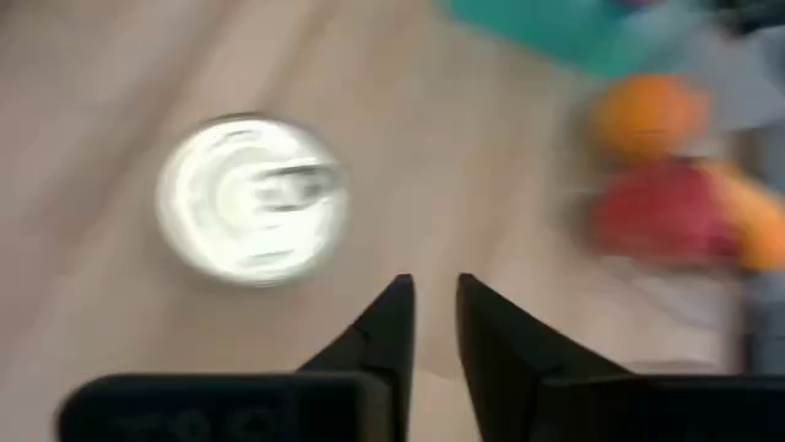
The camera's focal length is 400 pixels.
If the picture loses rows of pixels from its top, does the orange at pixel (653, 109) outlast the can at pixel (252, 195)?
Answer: No
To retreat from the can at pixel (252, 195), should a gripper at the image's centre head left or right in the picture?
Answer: Right
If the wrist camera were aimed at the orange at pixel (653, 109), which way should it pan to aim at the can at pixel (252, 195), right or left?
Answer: Left
